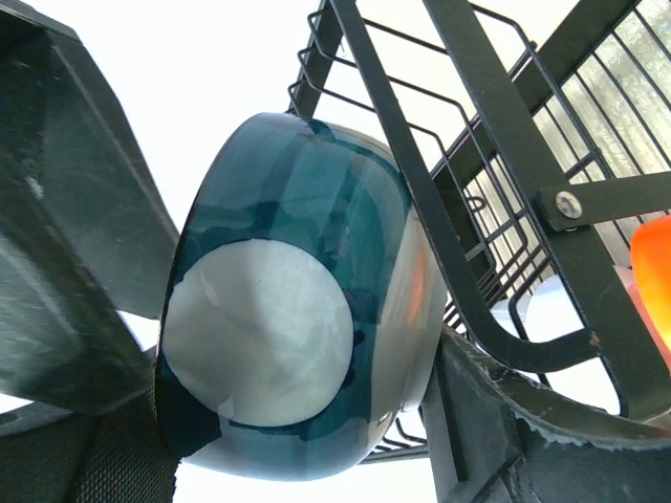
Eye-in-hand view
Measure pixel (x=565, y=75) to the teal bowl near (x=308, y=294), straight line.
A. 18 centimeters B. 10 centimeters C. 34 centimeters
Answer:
C. 34 centimeters
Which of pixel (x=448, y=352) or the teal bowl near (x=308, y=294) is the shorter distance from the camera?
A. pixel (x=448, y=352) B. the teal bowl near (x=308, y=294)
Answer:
B. the teal bowl near (x=308, y=294)
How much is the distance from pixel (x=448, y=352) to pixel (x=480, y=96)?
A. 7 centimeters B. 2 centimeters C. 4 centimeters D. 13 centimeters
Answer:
A. 7 centimeters
